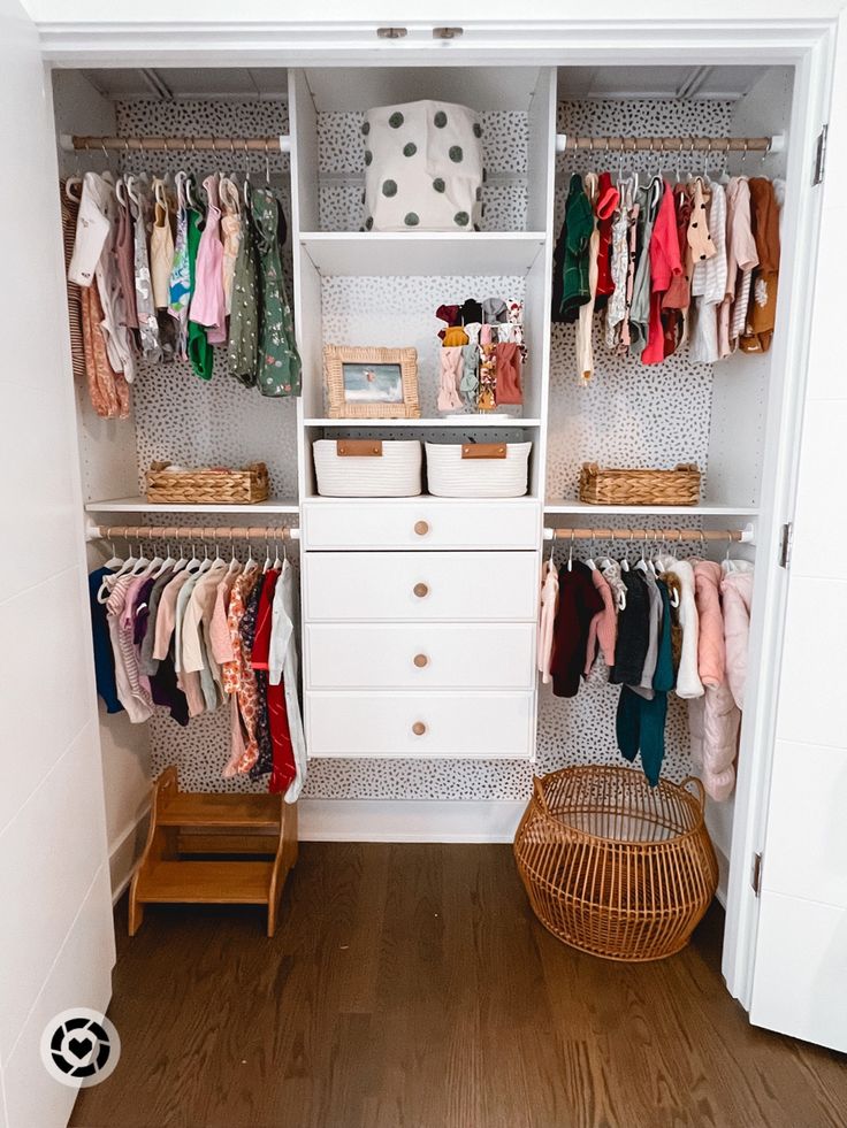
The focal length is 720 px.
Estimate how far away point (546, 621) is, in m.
2.03
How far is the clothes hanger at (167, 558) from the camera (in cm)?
211.3
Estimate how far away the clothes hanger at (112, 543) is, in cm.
211.3
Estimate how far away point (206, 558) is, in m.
2.13
